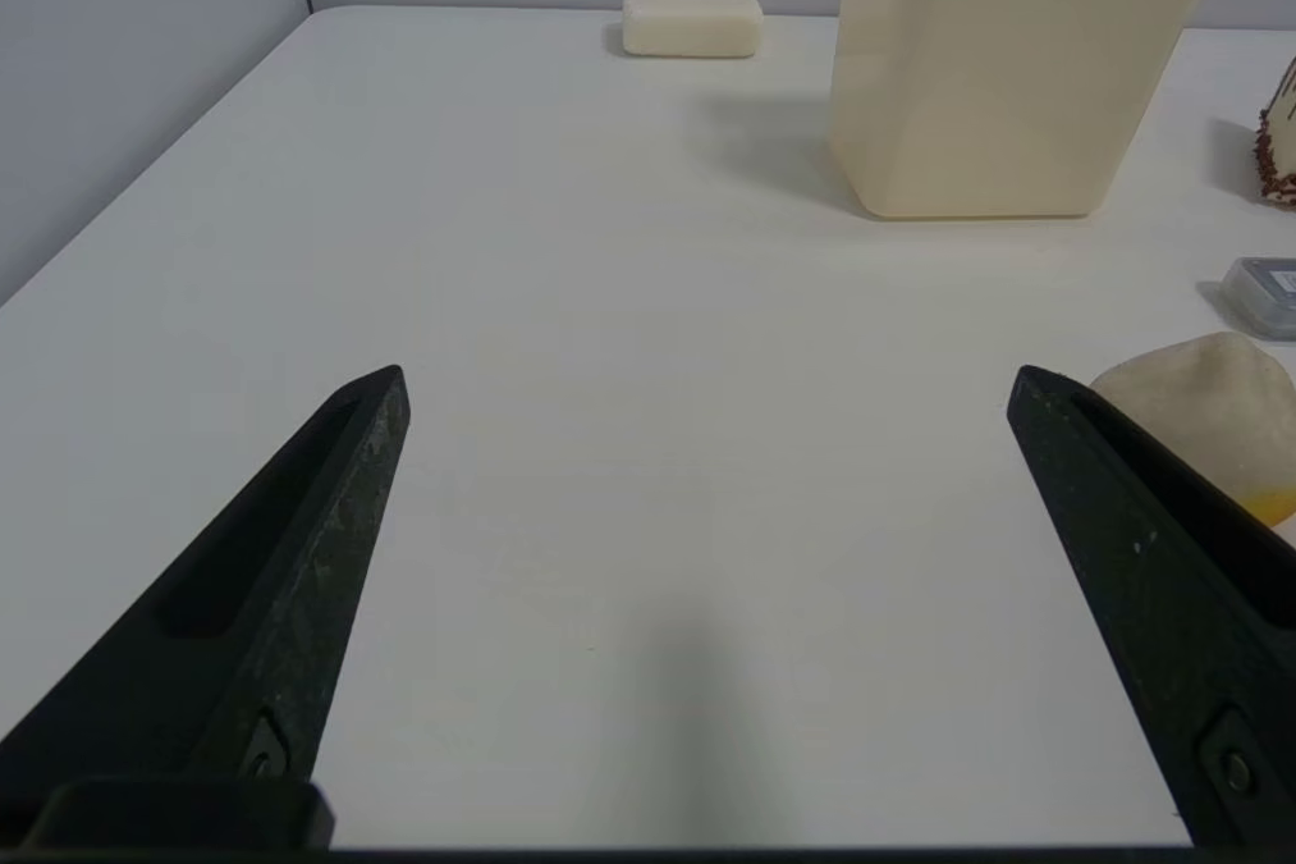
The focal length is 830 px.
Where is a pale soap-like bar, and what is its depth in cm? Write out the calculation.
Location: (692, 22)
Opposite edges: (621, 20), (762, 23)
Size in the image = sqrt((762 - 621)^2 + (23 - 20)^2) = 141 px
Real size ≈ 8.6 cm
Depth = focal length * real size / size in the image = 830 * 8.6 / 141 = 50.6 cm
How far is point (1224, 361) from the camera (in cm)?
23.1
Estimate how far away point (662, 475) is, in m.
0.256
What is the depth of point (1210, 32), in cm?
55.9
